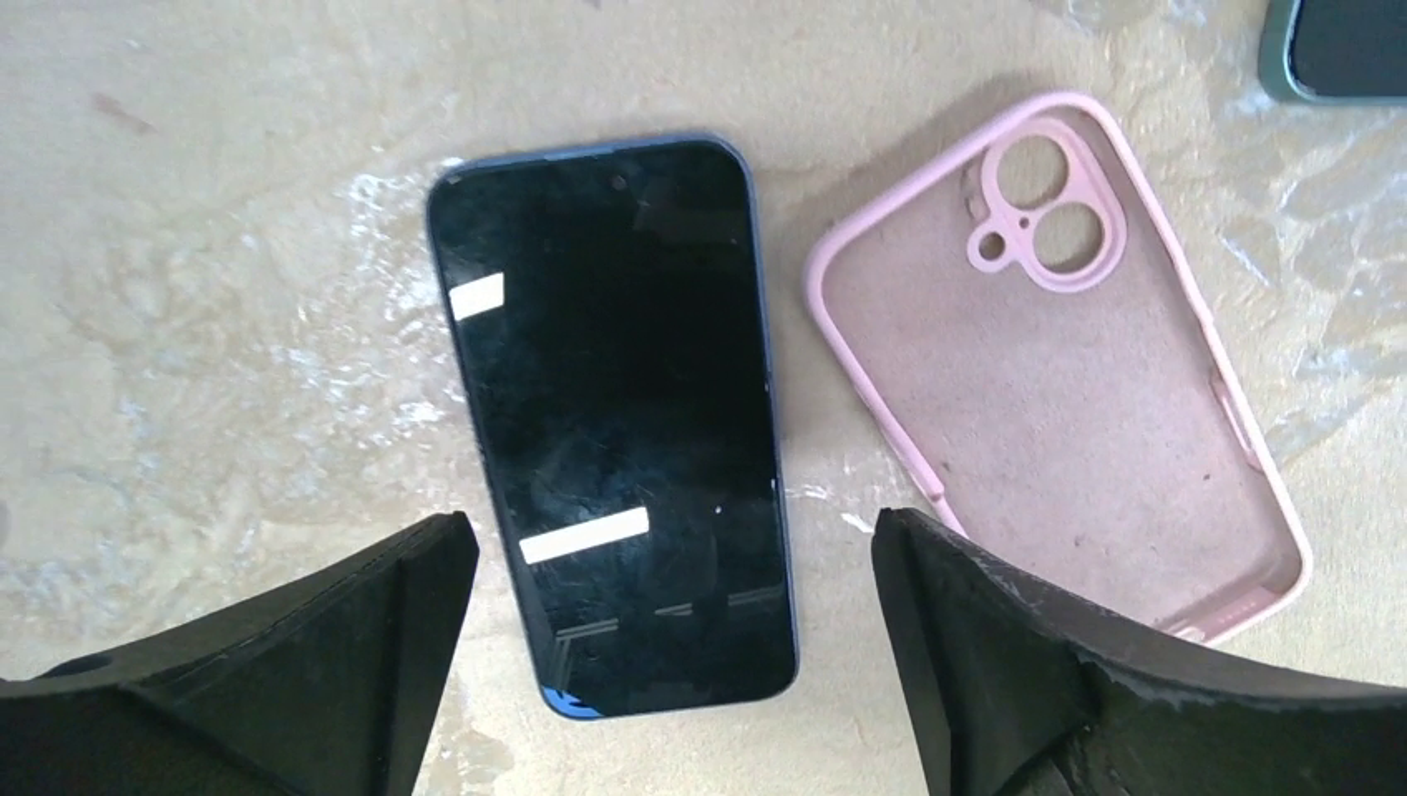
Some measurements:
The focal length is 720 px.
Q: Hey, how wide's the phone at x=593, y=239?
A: Just about 71 millimeters.
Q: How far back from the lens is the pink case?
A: It's roughly 175 millimeters from the lens.
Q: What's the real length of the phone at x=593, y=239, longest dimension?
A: My estimate is 146 millimeters.
